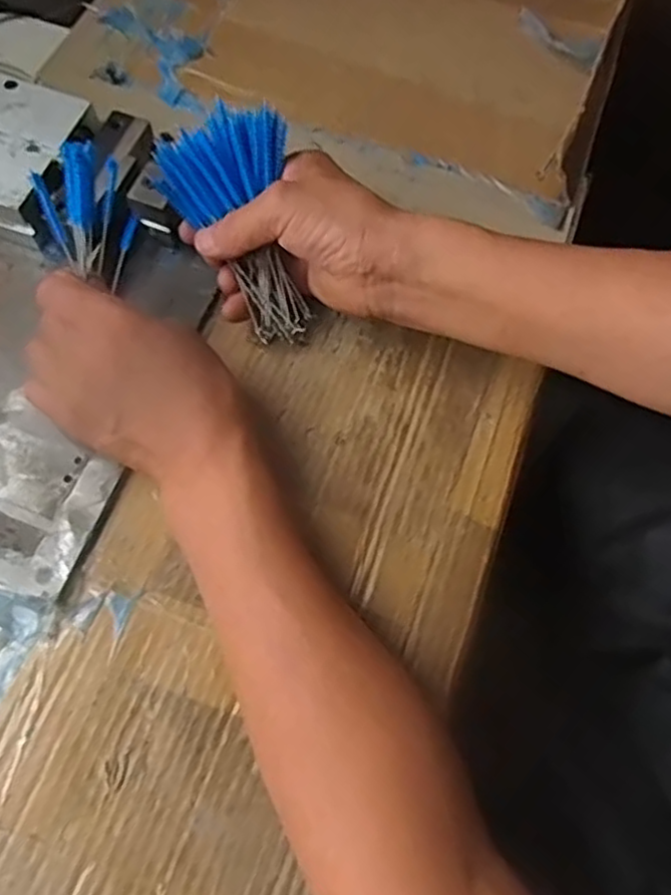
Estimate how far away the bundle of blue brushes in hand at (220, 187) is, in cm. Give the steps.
Endpoints: (233, 107), (262, 344)
Physical span ≈ 14.2 cm
Span in pixels = √((262 − 233)² + (344 − 107)²) = 239 px
Focal length ≈ 710 px
Depth = focal length × physical span / span in pixels = 710 × 14.2 / 239 = 42.2 cm
